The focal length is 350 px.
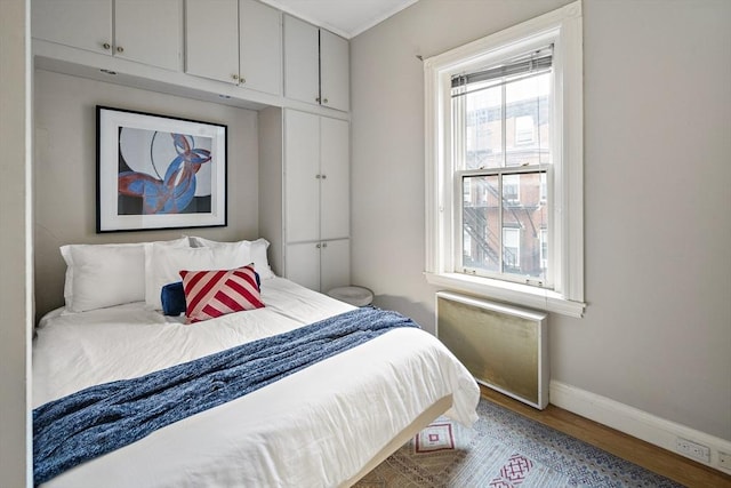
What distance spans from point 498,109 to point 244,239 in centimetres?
234

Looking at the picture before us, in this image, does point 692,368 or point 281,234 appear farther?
point 281,234

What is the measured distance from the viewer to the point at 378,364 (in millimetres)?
1506

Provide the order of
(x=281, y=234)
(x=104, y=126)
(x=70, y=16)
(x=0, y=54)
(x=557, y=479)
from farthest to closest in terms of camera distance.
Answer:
1. (x=281, y=234)
2. (x=104, y=126)
3. (x=70, y=16)
4. (x=557, y=479)
5. (x=0, y=54)

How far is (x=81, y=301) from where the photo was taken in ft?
6.93

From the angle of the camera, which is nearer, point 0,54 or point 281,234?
point 0,54

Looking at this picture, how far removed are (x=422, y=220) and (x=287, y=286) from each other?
121 centimetres

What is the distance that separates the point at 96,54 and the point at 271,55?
119cm

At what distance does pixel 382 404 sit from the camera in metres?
1.43

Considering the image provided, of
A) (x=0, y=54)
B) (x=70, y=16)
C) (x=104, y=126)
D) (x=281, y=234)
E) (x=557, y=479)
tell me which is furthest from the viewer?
(x=281, y=234)

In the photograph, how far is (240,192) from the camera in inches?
125

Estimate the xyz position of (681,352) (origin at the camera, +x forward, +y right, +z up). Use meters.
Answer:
(1.76, 1.57, -0.54)

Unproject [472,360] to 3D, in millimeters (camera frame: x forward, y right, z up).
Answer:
(2523, 760, -829)

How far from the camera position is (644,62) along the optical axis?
180cm

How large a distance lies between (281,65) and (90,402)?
8.75ft

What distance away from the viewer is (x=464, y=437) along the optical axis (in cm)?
195

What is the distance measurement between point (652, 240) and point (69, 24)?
342cm

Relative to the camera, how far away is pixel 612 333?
6.49ft

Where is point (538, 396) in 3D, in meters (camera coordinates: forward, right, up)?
(2.17, 1.06, -0.93)

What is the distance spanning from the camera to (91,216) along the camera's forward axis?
2.42 metres

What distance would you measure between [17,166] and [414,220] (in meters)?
2.60

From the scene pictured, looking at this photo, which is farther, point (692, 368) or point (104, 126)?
point (104, 126)

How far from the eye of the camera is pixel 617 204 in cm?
193
